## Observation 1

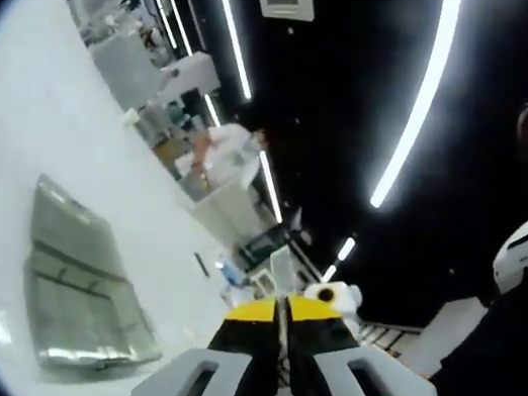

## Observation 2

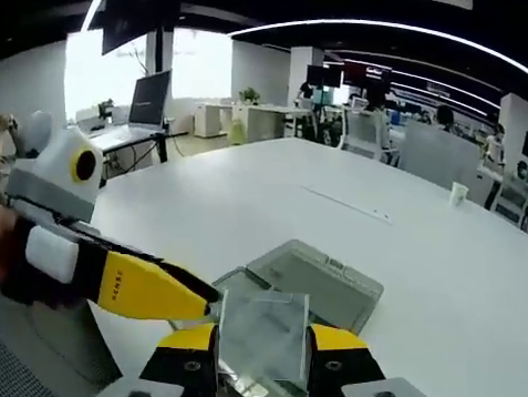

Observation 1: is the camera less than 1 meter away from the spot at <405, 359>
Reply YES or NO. NO
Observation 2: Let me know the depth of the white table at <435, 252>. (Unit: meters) It's about 0.41 meters away.
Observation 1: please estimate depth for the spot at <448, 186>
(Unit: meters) Depth: 1.89 meters.
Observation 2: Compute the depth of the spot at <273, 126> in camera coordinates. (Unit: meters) That's 4.56 meters.
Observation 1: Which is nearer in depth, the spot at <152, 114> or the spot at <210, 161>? The spot at <210, 161> is closest.
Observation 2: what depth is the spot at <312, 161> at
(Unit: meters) It's roughly 0.93 meters from the lens.
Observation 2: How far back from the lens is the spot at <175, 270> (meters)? I'd estimate 0.16 meters.
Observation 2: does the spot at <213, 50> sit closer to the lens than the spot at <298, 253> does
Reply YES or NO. NO
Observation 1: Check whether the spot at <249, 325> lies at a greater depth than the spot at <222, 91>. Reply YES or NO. NO
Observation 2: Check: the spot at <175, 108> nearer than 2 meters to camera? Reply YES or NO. NO
